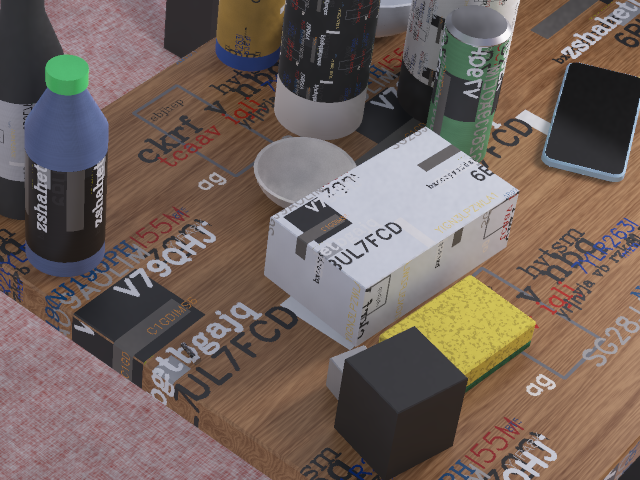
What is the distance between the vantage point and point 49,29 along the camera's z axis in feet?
4.372

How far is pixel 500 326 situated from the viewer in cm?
135.3

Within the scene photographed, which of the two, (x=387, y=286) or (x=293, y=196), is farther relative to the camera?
(x=293, y=196)

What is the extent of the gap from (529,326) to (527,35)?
405mm

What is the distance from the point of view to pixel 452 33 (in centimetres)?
144.0

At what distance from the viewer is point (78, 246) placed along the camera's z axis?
4.475ft

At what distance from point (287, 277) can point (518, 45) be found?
401mm

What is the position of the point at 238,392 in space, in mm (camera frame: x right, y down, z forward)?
(-58, 109, 1314)

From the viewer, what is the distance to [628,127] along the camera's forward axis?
1575mm

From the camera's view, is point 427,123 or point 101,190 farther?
point 427,123

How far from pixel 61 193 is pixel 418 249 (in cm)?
26.4

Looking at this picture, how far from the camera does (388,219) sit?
1375 millimetres

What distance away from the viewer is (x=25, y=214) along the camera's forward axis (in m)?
1.368

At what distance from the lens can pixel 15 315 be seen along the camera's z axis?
2.634m

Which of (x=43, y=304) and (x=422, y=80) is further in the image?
(x=422, y=80)

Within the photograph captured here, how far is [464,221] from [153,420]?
47.65 inches

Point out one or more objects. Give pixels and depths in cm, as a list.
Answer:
- phone (593, 122): 157.5 cm
- box (399, 403): 122.4 cm

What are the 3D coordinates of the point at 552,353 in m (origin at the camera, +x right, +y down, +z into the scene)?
(0.175, 0.085, 1.376)
